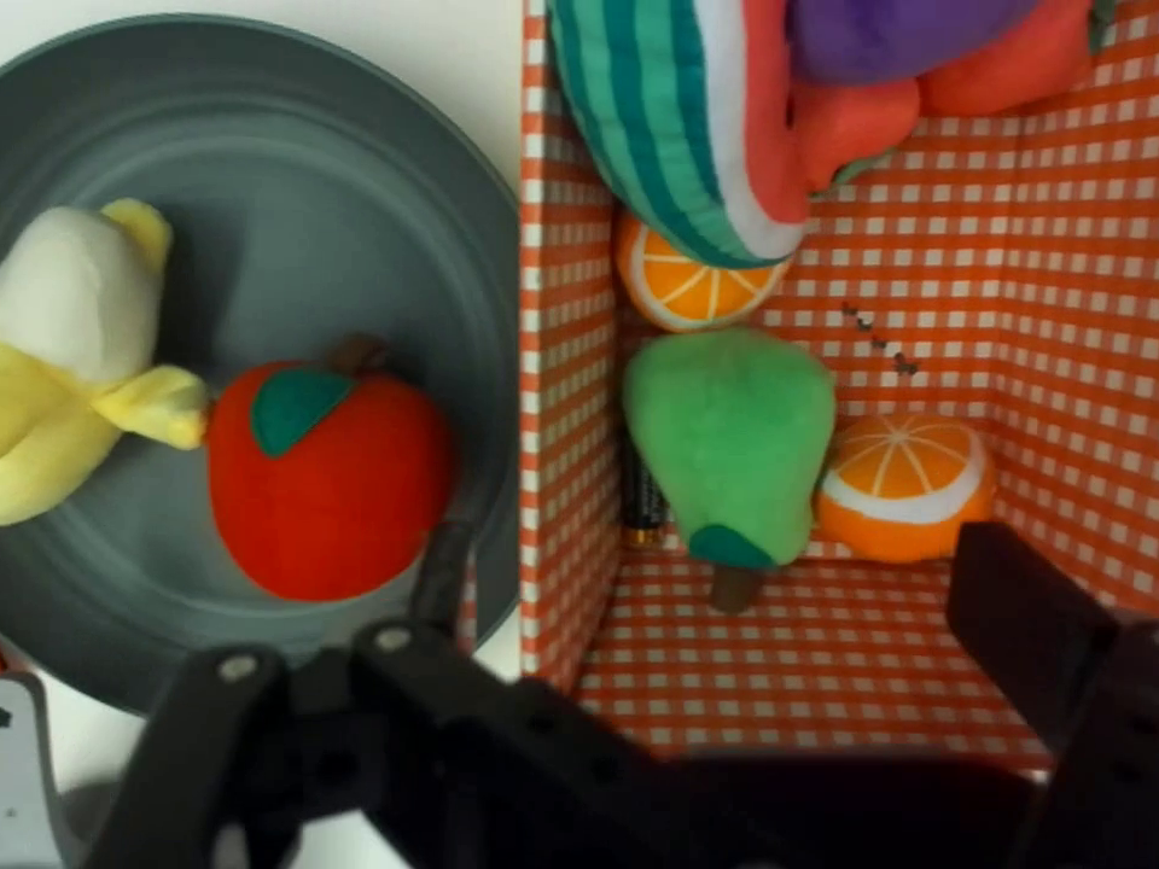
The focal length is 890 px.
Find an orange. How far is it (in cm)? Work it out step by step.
Position in the image: (904, 496)
Endpoints: (904, 416), (904, 563)
Size in pixels = 563 - 416 = 147 px
True size ~ 4.8 cm
Distance from the camera = focal length * true size / size in pixels = 890 * 4.8 / 147 = 29.1 cm
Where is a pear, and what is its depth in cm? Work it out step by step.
Position in the image: (728, 436)
Endpoints: (693, 333), (803, 550)
Size in pixels = sqrt((803 - 693)**2 + (550 - 333)**2) = 243 px
True size ~ 8.0 cm
Distance from the camera = focal length * true size / size in pixels = 890 * 8.0 / 243 = 29.3 cm
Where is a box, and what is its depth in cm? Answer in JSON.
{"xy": [566, 436], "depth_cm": 25.6}
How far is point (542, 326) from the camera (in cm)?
23.1
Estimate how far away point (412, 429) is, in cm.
27.8
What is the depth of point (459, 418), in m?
0.330
